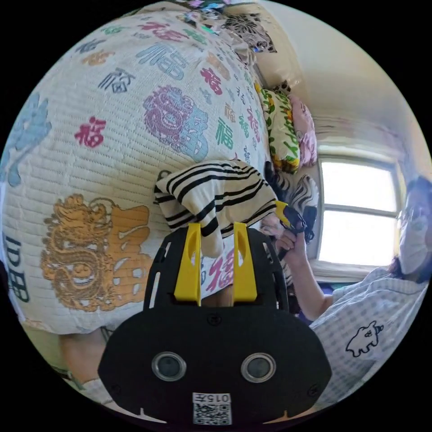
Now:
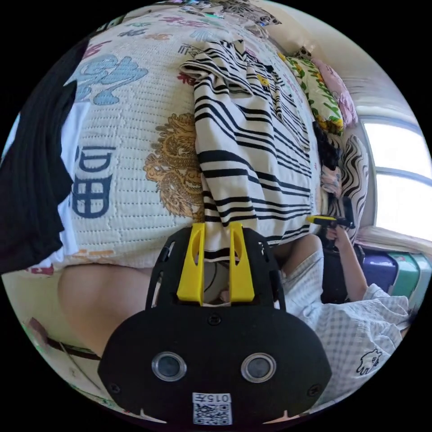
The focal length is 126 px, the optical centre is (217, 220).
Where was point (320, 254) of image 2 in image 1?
hidden
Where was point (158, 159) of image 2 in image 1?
[49, 256]
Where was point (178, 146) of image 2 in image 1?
[64, 239]
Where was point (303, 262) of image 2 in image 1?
hidden
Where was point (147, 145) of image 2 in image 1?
[39, 241]
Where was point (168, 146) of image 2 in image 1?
[55, 240]
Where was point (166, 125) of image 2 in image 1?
[52, 215]
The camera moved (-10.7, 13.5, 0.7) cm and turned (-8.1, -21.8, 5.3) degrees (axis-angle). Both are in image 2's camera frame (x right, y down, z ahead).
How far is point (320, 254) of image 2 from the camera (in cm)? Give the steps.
In image 1: hidden, so can't triangulate
Estimated depth ≈ 45.2 cm
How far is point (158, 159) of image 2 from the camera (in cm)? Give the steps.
In image 1: (49, 256)
Lens distortion: too large to triangulate
Estimated depth ≈ 14.8 cm
